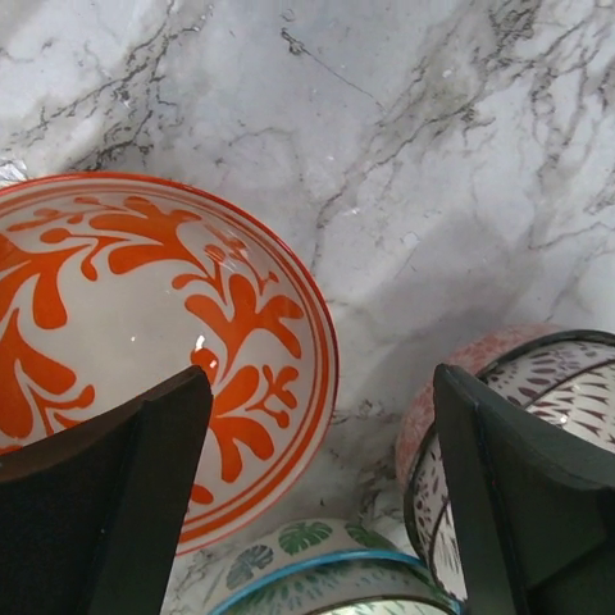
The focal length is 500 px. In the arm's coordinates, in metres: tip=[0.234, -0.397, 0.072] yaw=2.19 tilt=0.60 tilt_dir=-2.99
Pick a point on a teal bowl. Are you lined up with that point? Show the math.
Teal bowl: at (303, 564)
Where the gripper would land if lowered straight down: (321, 376)
Error right in the image ≈ -0.007 m
Error up in the image ≈ -0.075 m
Image right, in the arm's axes = (cos(yaw), sin(yaw)) = (cos(2.19), sin(2.19)) = (-0.580, 0.814)
Image up, in the arm's axes = (-sin(yaw), cos(yaw)) = (-0.814, -0.580)
Move = error right × image right + error up × image up = -0.007 × (-0.580, 0.814) + (-0.075) × (-0.814, -0.580) = (0.065, 0.038) m
New position = tip + move = (0.234, -0.397) + (0.065, 0.038) = (0.299, -0.359) m
Length of the move = √(0.065² + 0.038²) = 0.075 m
Lined up (within 0.02 m)? 0.075 ≥ 0.02, so no
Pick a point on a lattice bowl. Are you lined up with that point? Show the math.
Lattice bowl: at (570, 397)
Where the gripper would land if lowered straight down: (321, 376)
Error right in the image ≈ 0.119 m
Error up in the image ≈ -0.042 m
Image right, in the arm's axes = (cos(yaw), sin(yaw)) = (cos(2.19), sin(2.19)) = (-0.580, 0.814)
Image up, in the arm's axes = (-sin(yaw), cos(yaw)) = (-0.814, -0.580)
Move = error right × image right + error up × image up = 0.119 × (-0.580, 0.814) + (-0.042) × (-0.814, -0.580) = (-0.035, 0.121) m
New position = tip + move = (0.234, -0.397) + (-0.035, 0.121) = (0.199, -0.276) m
Length of the move = √((-0.035)² + 0.121²) = 0.126 m
Lined up (within 0.02 m)? 0.126 ≥ 0.02, so no
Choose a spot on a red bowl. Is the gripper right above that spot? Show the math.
Red bowl: at (85, 320)
Where the gripper would land if lowered straight down: (321, 376)
Error right in the image ≈ -0.068 m
Error up in the image ≈ 0.011 m
Image right, in the arm's axes = (cos(yaw), sin(yaw)) = (cos(2.19), sin(2.19)) = (-0.580, 0.814)
Image up, in the arm's axes = (-sin(yaw), cos(yaw)) = (-0.814, -0.580)
Move = error right × image right + error up × image up = -0.068 × (-0.580, 0.814) + 0.011 × (-0.814, -0.580) = (0.030, -0.062) m
New position = tip + move = (0.234, -0.397) + (0.030, -0.062) = (0.264, -0.459) m
Length of the move = √(0.030² + (-0.062)²) = 0.069 m
Lined up (within 0.02 m)? 0.069 ≥ 0.02, so no
